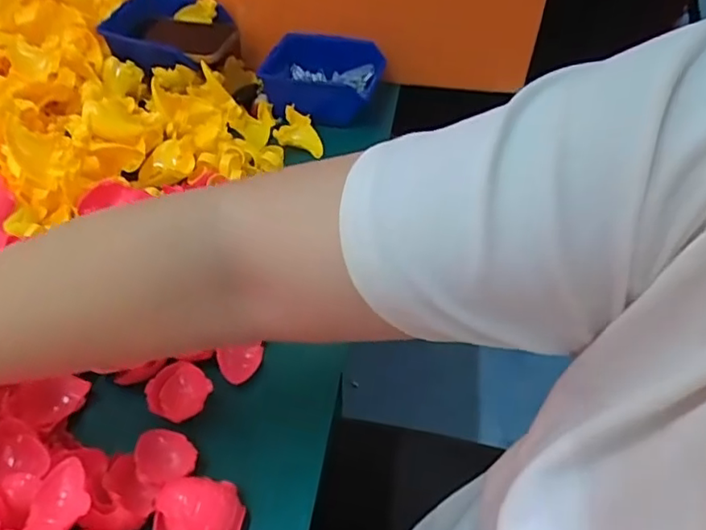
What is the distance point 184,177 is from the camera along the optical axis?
0.606m

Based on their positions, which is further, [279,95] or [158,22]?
[158,22]

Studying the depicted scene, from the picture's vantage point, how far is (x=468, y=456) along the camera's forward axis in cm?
60.7

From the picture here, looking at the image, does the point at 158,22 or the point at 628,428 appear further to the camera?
the point at 158,22

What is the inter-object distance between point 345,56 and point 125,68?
27.6 centimetres

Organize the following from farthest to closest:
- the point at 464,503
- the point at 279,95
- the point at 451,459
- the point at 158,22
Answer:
the point at 158,22 > the point at 279,95 > the point at 451,459 > the point at 464,503

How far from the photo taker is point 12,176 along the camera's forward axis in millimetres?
526

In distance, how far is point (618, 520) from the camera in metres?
0.211

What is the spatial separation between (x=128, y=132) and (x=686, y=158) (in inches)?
21.84

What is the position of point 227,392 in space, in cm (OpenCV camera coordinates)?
(-9.2, 9.3, 42.9)

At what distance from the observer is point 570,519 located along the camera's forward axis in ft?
0.736

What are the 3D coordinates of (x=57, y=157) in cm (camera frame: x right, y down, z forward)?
(-27.6, -10.0, 53.6)

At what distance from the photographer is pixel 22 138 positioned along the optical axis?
1.678 feet

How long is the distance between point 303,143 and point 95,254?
0.432 meters

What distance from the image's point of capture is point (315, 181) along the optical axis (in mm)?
287

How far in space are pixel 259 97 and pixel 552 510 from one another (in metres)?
0.628

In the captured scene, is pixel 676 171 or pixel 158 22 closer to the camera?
pixel 676 171

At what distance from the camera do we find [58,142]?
53.2 centimetres

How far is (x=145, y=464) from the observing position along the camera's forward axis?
0.385 m

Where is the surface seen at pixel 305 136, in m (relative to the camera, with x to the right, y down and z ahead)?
(-0.056, -0.148, 0.682)

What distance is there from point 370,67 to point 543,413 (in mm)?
576

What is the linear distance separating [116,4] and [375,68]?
0.359m

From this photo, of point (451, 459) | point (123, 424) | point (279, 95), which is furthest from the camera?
point (279, 95)
